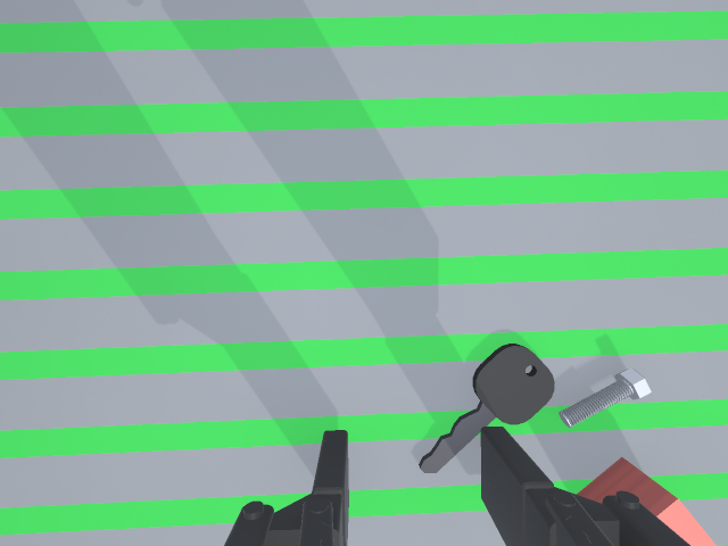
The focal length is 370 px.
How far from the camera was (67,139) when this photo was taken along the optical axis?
0.419 feet

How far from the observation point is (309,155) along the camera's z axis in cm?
13.0

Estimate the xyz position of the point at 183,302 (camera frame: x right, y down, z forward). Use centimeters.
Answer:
(-6.3, 1.0, 13.1)

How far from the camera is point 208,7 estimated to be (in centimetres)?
12.7

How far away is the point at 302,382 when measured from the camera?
13.3 centimetres

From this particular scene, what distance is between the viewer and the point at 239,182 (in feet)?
0.426

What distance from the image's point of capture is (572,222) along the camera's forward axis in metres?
0.134

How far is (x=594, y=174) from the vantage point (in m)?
0.133

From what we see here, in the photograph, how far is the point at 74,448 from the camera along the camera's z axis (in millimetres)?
132

